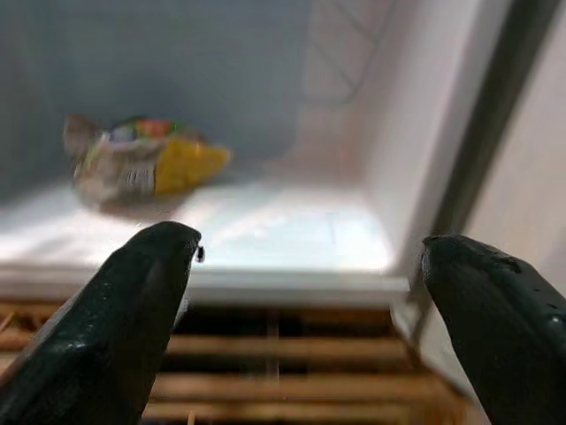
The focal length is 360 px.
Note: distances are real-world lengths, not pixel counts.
<question>Tell me how far it is between pixel (393, 379) and pixel (352, 285).</question>
<answer>Around 6.6 centimetres</answer>
<question>What's the straight distance from pixel (394, 199) over to pixel (369, 155)?</question>
<answer>Around 7.5 centimetres</answer>
<question>Is distance camera to pixel (317, 172) smaller than 50 centimetres? True or false?</question>
<answer>True</answer>
<question>Which of these is closer to the viewer: pixel (393, 379) or pixel (394, 199)?</question>
<answer>Pixel (393, 379)</answer>
<question>Please determine whether pixel (352, 285) is closer to the camera than pixel (513, 50). True or false?</question>
<answer>False</answer>
<question>Could you estimate how far pixel (446, 193) is from the camera?</question>
<answer>Around 21.7 centimetres</answer>
<question>How far would I have to move to get from pixel (317, 172) to pixel (513, 50) in a straight line?</question>
<answer>Around 22.8 centimetres</answer>
<question>Camera-to-pixel (369, 155) range?</question>
<answer>Around 33.8 centimetres</answer>
